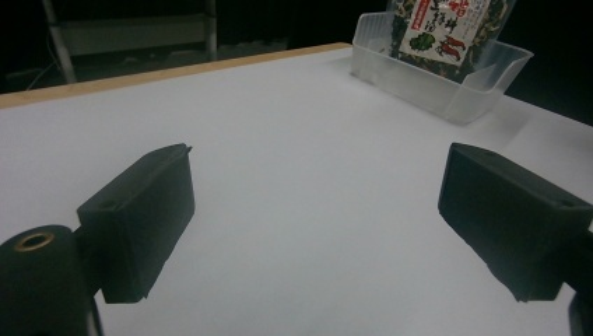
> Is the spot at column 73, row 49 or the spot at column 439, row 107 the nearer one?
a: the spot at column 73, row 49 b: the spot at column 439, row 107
b: the spot at column 439, row 107
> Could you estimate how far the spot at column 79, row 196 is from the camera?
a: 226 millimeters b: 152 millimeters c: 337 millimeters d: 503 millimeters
a: 226 millimeters
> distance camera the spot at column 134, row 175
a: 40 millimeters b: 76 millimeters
b: 76 millimeters
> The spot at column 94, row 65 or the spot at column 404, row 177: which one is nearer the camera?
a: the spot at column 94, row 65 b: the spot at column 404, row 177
b: the spot at column 404, row 177
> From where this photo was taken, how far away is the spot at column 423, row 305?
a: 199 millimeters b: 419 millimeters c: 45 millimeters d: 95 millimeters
a: 199 millimeters
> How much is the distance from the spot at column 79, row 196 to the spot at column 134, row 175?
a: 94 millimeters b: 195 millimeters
b: 195 millimeters
